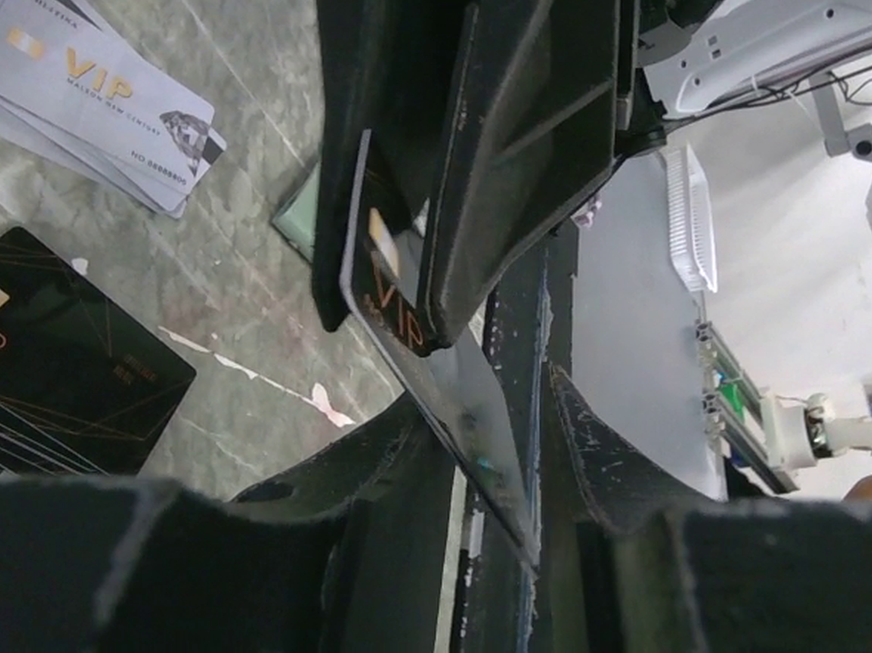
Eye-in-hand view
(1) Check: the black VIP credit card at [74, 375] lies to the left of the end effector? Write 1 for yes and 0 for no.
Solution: 1
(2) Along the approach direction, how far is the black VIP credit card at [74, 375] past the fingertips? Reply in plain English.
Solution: 4.3 cm from the fingertips.
